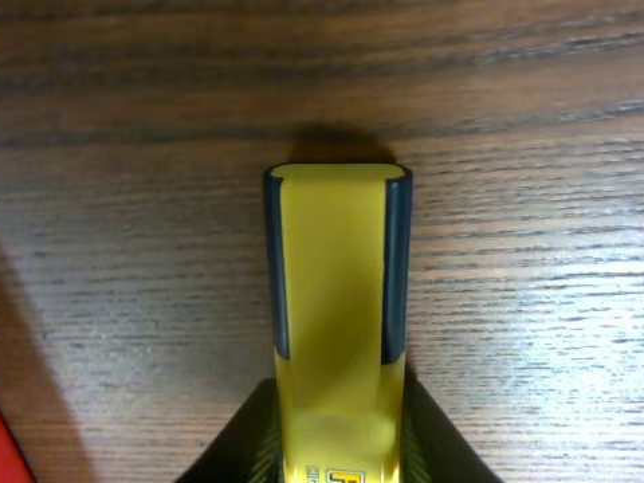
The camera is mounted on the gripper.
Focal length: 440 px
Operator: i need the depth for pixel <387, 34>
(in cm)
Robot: 6.9 centimetres
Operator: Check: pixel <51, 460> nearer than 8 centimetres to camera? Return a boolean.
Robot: False
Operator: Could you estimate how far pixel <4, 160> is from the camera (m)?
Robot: 0.086 metres
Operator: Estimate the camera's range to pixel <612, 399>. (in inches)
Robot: 3.5 inches
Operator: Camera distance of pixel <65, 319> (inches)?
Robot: 3.9 inches
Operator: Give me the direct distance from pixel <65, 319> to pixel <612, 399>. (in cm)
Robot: 12.0 centimetres
